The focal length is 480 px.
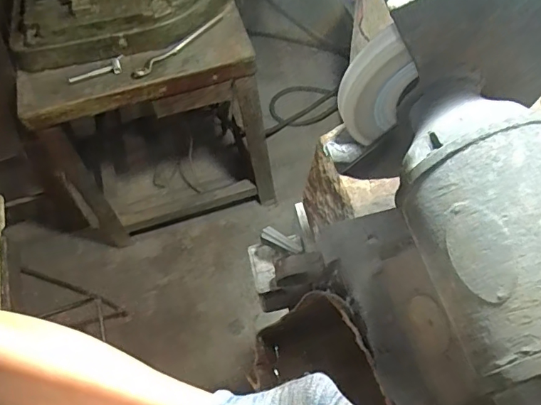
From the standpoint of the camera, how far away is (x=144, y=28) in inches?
40.66

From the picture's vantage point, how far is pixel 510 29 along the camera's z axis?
431 mm

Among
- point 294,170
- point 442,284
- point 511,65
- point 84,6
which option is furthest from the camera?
point 294,170

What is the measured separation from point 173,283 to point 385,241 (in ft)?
3.247

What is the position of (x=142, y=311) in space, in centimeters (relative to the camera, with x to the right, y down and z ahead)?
(-38.5, 32.7, 143.4)

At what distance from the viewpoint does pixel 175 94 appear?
42.23 inches

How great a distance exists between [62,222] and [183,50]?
31.34 inches

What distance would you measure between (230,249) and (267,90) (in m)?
0.669

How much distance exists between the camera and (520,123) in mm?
376

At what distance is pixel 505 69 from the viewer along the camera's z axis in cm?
48.0

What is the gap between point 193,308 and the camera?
1.418 meters

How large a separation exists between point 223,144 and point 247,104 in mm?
630

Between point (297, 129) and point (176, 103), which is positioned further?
point (297, 129)

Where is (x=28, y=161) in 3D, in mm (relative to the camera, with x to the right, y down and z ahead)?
(-697, -118, 1380)

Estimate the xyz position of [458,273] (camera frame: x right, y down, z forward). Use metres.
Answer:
(0.146, 0.055, 0.372)

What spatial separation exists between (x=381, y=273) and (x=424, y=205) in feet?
0.665

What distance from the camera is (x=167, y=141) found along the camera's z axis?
1848 millimetres

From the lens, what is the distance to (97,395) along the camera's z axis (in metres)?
0.321

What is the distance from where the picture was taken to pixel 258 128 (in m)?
1.246

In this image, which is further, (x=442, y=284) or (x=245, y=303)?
(x=245, y=303)

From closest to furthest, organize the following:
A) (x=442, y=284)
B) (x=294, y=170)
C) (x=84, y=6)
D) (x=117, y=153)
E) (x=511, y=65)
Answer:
(x=442, y=284)
(x=511, y=65)
(x=84, y=6)
(x=294, y=170)
(x=117, y=153)

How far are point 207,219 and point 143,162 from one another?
1.440 feet

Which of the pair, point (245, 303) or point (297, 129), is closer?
point (245, 303)
